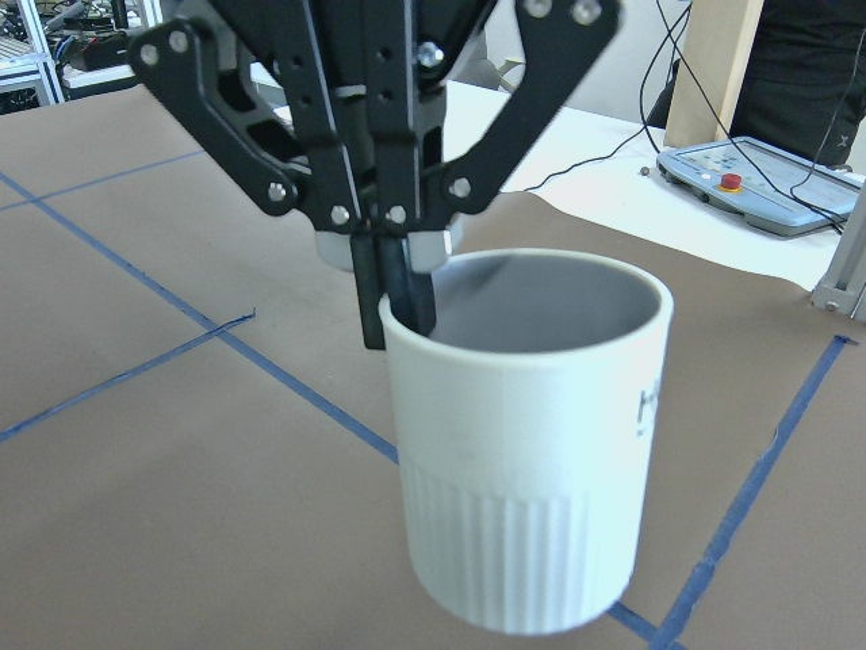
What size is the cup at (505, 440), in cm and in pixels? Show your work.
Physical size ~ 12.1 cm
Endpoints: (478, 624), (534, 249)
Apparent size = sqrt((534 - 478)**2 + (624 - 249)**2) = 379 px
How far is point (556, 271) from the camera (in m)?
0.210
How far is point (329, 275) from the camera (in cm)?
61.1
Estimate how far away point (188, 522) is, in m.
0.373
